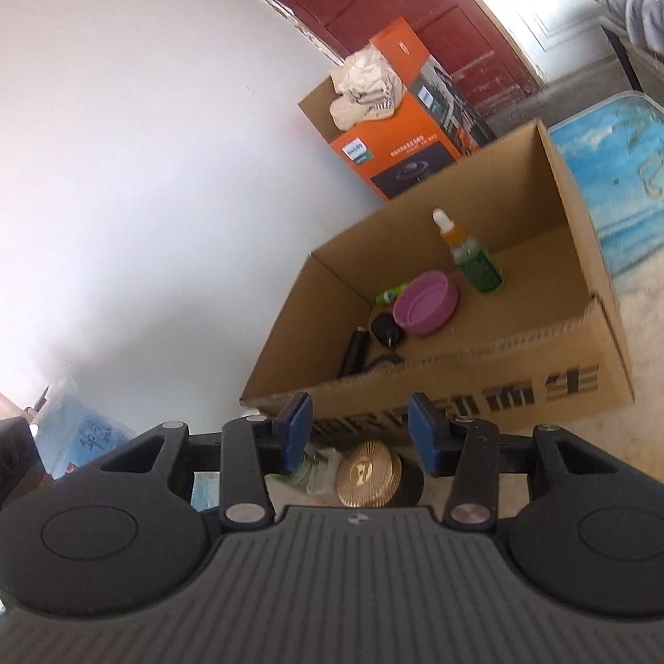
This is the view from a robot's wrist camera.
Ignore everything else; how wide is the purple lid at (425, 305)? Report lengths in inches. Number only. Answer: 2.7
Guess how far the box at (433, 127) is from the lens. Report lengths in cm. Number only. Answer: 118.3
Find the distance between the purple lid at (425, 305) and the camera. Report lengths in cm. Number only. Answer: 41.0
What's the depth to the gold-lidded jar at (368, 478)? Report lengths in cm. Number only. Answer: 26.9
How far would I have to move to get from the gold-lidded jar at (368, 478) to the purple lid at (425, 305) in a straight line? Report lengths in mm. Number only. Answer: 204
